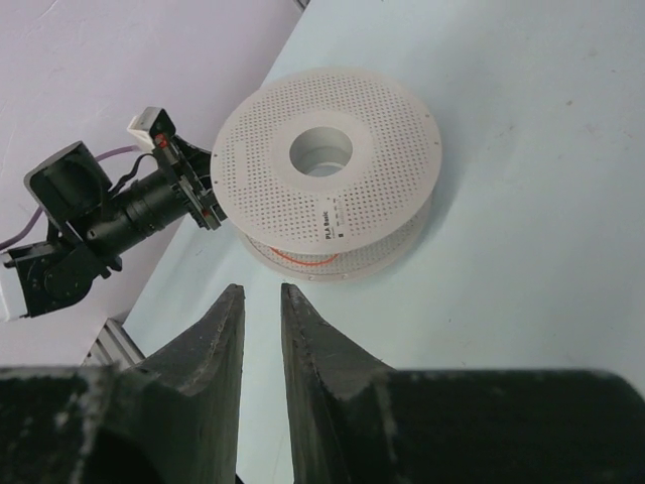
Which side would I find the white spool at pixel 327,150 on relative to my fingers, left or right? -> Right, that's it.
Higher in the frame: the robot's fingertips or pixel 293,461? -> The robot's fingertips are higher in the frame.
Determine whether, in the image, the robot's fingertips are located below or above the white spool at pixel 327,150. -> The robot's fingertips appear below the white spool at pixel 327,150 in the image.
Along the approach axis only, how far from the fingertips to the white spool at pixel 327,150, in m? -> It's 0.242 m.
